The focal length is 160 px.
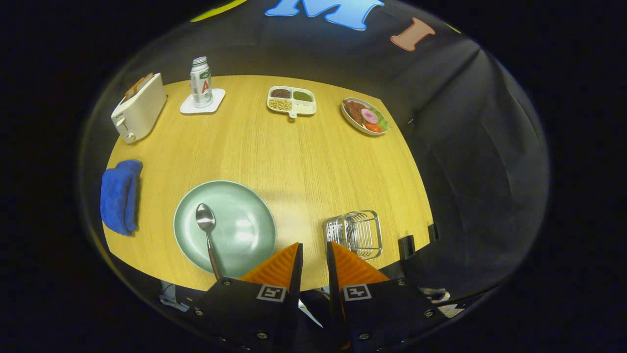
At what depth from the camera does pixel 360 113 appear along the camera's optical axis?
0.544 meters

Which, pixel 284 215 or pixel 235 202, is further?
pixel 284 215

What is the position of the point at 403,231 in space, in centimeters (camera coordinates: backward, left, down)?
(-39.9, -25.6, 18.0)

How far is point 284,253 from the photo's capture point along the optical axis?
4.70 inches

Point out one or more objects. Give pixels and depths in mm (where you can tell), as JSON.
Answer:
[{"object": "white toaster", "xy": [139, 108]}, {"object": "pale green plate", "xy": [245, 225], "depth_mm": 264}, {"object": "white coaster", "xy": [215, 100], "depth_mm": 356}, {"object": "small bottle", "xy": [201, 82]}, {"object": "wire cutlery holder", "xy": [360, 233]}, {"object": "blue cloth", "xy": [120, 196]}]

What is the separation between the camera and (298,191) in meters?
0.349

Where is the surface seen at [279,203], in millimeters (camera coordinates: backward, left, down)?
(-322, 80, 58)

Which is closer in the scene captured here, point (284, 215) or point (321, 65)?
point (284, 215)

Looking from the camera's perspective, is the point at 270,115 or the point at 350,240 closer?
the point at 350,240

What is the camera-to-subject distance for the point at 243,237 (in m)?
0.252

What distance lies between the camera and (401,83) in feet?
1.895

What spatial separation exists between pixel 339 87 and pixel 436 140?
0.603 m

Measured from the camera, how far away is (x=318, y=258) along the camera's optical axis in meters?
0.293

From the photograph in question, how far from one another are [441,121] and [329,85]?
0.625 metres

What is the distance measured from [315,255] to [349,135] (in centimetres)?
41.8

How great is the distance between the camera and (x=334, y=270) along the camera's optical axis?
0.306ft

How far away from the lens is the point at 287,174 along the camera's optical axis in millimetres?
357

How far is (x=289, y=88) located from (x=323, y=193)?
0.457 metres
